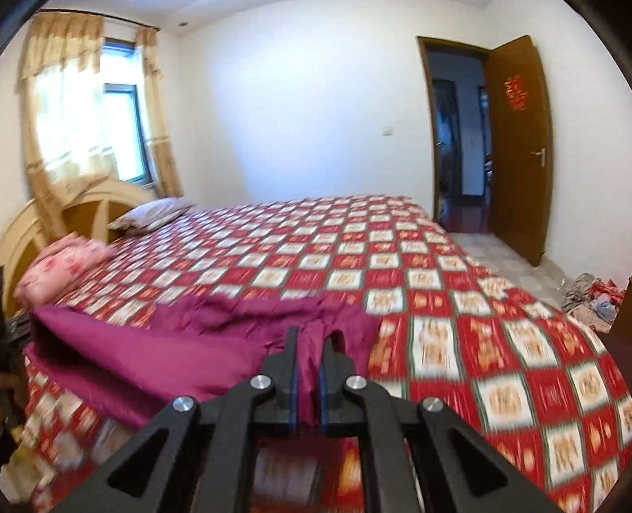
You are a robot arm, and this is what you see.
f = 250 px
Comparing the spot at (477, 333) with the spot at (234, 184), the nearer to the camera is the spot at (477, 333).
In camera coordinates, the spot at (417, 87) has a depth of 1.82 m.
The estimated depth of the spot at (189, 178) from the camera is 2.39 m.
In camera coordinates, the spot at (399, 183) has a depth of 2.25 m.
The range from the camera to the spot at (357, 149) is 2.17 m.
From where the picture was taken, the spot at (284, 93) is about 2.00 m away.
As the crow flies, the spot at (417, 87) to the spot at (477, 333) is 2.36 m.
